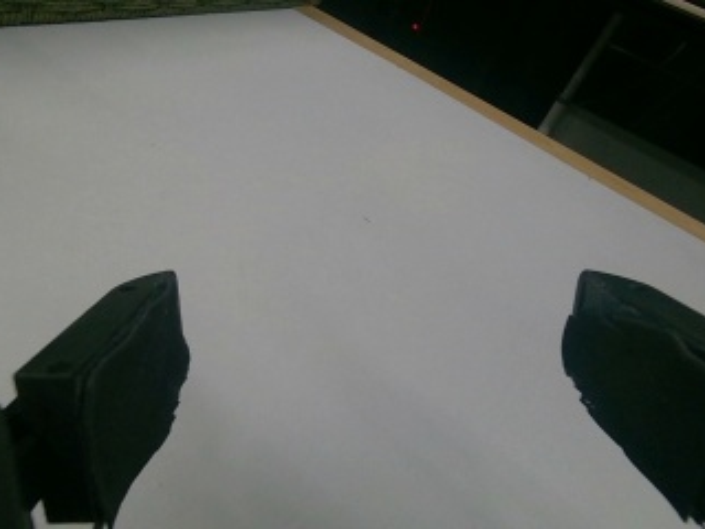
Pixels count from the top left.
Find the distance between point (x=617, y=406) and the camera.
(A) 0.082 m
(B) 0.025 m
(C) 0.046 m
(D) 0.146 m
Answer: A
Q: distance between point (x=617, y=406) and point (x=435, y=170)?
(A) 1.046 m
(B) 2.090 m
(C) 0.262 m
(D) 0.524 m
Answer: C
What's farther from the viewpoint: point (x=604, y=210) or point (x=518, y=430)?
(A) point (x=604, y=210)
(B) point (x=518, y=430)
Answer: A
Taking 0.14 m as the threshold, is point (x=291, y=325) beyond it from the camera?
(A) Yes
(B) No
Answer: A
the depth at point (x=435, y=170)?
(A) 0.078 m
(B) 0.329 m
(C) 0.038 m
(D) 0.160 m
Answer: B
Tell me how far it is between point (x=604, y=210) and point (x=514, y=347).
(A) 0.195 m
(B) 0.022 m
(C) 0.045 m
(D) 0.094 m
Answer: A
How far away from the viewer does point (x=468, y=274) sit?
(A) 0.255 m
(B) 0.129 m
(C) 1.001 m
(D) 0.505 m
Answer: A
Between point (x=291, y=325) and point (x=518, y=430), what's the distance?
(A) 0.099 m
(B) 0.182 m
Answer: A
